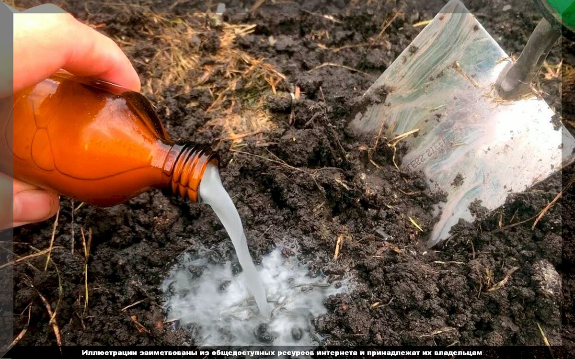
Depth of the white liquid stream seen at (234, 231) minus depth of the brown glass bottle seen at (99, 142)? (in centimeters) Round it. 4 cm
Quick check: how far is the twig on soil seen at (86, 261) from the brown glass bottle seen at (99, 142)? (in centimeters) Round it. 8 cm
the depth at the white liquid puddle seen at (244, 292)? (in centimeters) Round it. 34 cm
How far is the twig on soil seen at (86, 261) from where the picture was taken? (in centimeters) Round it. 33 cm
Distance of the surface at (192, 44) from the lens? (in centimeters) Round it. 40 cm
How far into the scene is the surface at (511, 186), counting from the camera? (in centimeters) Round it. 35 cm
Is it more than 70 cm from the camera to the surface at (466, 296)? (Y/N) N
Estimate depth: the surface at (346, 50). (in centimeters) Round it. 40 cm
